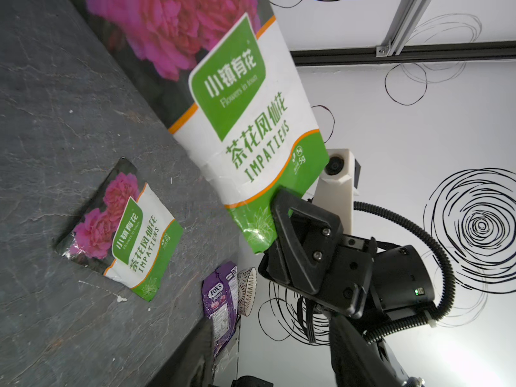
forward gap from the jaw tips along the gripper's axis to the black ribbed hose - 0.087 meters
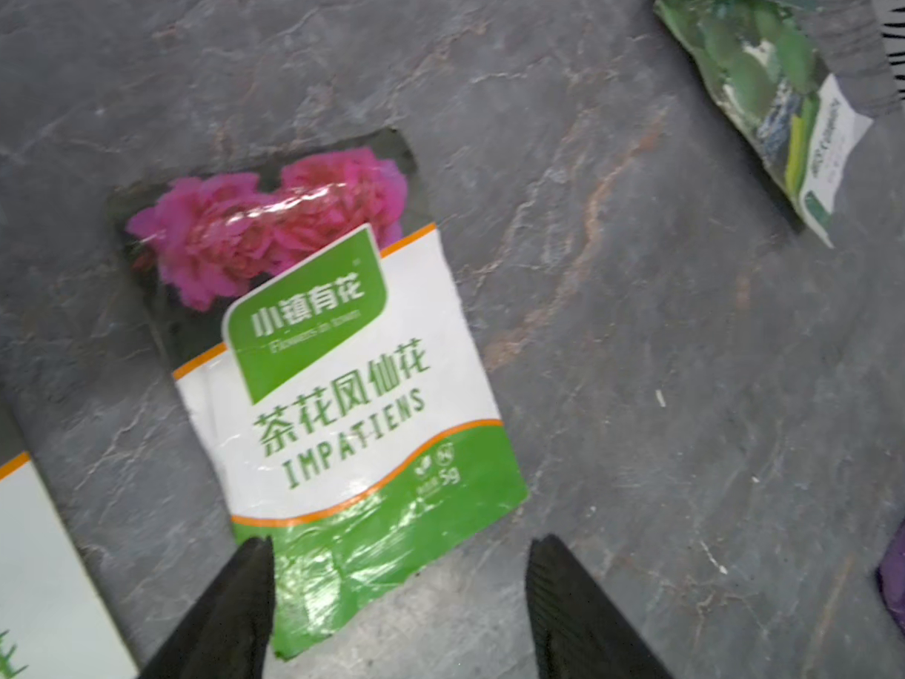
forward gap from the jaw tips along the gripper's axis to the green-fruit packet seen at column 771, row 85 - 0.253 meters
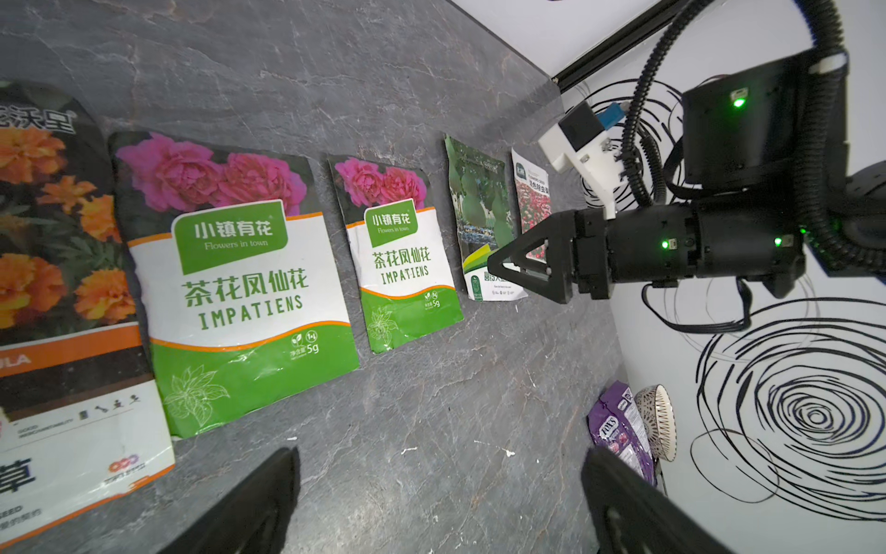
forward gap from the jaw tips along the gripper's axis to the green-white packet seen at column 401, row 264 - 0.180 meters
